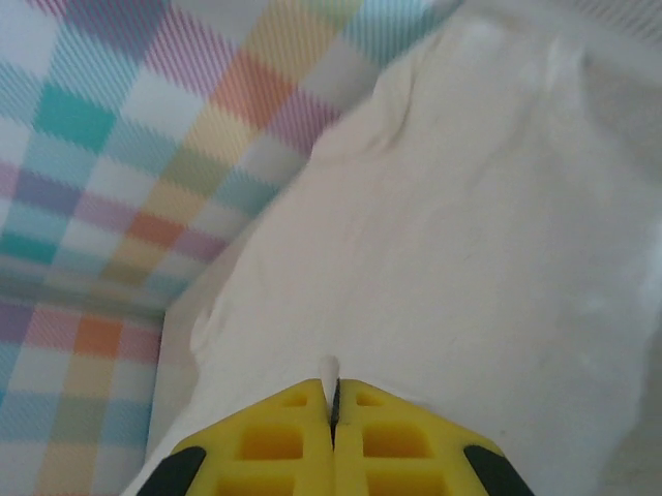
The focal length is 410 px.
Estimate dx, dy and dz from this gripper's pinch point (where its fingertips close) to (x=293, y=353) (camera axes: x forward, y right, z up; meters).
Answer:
(0.401, -0.041, -0.092)

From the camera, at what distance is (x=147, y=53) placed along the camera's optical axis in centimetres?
48.8

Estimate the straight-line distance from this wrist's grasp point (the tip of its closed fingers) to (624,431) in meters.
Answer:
0.22

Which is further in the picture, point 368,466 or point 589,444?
point 589,444

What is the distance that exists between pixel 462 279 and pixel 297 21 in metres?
0.36

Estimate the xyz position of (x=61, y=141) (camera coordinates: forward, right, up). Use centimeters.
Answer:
(57.6, -37.9, 15.5)

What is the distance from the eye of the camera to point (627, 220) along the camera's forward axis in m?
0.26

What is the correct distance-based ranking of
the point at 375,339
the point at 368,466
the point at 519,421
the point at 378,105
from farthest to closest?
the point at 378,105
the point at 375,339
the point at 519,421
the point at 368,466

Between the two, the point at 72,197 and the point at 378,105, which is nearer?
the point at 378,105

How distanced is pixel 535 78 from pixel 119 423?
92.1cm

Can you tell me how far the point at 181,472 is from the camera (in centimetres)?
5.8

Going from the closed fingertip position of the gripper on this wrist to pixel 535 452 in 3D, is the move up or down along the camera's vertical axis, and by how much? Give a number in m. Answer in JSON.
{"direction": "down", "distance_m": 0.093}

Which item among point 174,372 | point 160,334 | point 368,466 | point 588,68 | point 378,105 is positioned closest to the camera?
point 368,466

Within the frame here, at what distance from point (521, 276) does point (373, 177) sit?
225mm

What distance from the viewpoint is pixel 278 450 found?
0.239 feet

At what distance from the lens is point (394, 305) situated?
1.273ft

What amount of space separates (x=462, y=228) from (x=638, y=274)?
13.5cm

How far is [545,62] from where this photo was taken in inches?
13.30

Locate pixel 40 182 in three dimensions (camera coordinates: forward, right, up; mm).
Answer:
(633, -449, 106)

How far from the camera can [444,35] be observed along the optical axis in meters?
0.45

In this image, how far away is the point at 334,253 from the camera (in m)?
0.49

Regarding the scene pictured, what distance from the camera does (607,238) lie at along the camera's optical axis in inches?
10.26

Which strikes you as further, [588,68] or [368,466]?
[588,68]

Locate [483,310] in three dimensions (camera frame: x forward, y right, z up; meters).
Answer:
(0.314, 0.122, -0.047)

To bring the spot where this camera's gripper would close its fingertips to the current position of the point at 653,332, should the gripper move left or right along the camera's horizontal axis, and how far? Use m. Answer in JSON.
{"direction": "right", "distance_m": 0.183}

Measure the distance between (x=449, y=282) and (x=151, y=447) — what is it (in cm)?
69.3

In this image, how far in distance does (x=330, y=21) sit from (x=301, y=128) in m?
0.16
